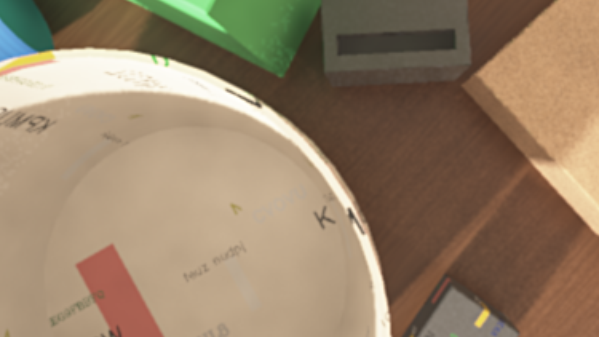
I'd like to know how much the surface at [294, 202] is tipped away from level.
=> 0°
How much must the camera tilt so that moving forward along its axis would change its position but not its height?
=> 84°
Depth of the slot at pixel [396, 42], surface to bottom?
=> 1.0 cm
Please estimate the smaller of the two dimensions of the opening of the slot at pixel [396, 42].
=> 0.9 cm
